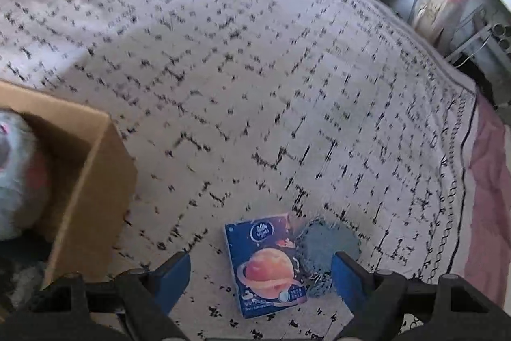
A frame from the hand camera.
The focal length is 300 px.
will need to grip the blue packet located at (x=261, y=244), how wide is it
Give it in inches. 1.9 inches
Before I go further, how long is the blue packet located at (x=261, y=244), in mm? 68 millimeters
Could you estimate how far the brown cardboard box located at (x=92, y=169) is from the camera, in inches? 4.9 inches
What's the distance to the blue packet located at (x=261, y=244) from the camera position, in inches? 8.4 inches
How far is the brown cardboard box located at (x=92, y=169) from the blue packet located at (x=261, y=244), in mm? 127 millimeters
